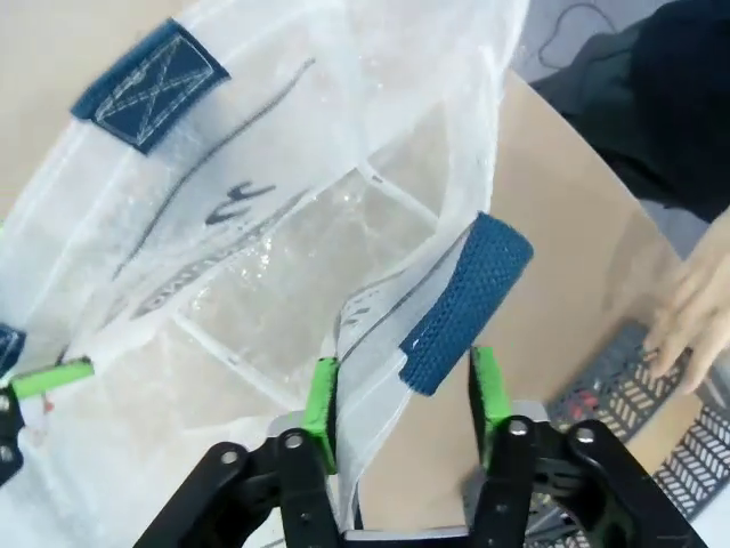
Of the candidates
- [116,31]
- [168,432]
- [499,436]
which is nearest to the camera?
[499,436]

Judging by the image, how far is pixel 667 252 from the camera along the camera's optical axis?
1.182 ft

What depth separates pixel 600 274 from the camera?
367 mm

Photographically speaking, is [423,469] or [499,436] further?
[423,469]

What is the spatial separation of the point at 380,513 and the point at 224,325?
287mm

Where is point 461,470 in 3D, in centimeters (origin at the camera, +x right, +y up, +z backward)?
(10.8, -21.4, -42.5)

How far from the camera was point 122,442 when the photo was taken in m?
0.401

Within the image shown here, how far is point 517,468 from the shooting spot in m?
0.084

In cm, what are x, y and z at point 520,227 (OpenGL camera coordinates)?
(14.1, 4.9, -35.6)

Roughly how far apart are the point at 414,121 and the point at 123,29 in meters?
0.303

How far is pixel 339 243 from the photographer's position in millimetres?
359

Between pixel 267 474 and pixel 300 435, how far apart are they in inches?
0.54

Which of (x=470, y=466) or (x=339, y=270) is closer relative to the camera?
(x=339, y=270)

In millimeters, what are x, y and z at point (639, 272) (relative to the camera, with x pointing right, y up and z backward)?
(286, 10, -366)

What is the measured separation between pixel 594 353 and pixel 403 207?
0.841 ft

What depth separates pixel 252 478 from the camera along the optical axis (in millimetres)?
94

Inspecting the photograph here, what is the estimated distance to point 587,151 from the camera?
33.7cm

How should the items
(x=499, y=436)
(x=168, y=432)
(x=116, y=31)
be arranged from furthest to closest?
(x=168, y=432)
(x=116, y=31)
(x=499, y=436)

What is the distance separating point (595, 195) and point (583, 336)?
143 millimetres

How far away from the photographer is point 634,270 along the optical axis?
14.40 inches

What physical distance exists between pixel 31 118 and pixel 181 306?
0.932 feet

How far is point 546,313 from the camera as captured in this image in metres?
0.377

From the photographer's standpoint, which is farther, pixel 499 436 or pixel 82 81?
pixel 82 81
